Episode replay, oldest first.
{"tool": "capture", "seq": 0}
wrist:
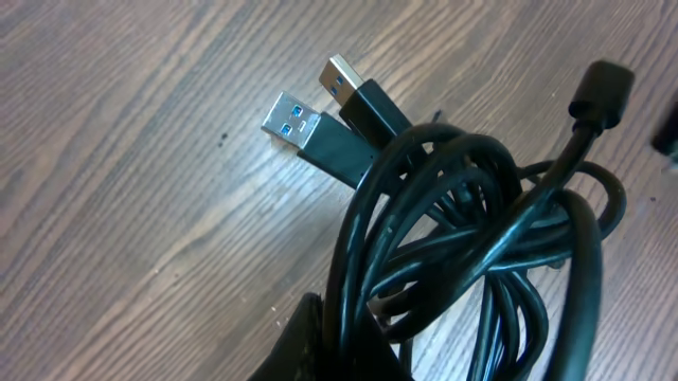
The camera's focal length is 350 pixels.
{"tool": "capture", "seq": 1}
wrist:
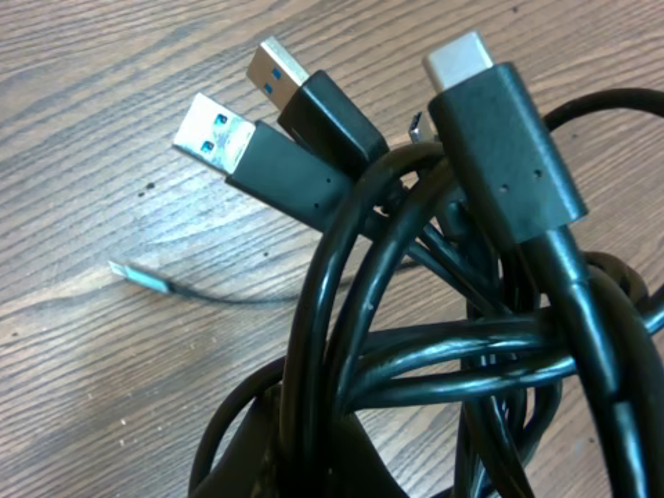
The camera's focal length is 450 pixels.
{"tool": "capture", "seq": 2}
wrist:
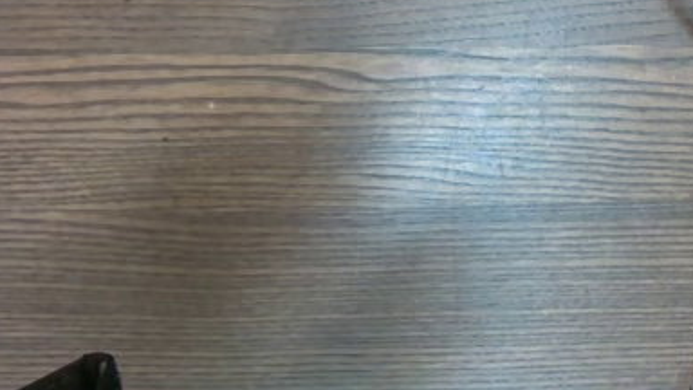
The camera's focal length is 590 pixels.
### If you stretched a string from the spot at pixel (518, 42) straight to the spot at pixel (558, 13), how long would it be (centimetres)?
approximately 2.3 cm

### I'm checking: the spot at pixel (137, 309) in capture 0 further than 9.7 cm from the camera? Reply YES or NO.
YES

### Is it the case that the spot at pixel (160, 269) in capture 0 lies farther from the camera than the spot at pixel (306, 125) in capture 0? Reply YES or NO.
YES

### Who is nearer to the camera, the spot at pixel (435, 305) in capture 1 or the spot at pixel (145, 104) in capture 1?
the spot at pixel (145, 104) in capture 1

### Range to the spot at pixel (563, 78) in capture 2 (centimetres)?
approximately 26.3 cm

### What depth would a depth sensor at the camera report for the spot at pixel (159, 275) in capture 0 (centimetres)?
approximately 24.3 cm

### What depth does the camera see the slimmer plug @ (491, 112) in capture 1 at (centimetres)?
approximately 7.5 cm

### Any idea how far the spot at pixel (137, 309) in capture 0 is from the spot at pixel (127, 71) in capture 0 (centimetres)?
approximately 17.6 cm

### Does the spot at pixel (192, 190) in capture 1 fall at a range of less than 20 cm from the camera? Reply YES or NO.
NO

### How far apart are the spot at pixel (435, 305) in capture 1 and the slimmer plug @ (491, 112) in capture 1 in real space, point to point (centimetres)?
approximately 24.5 cm

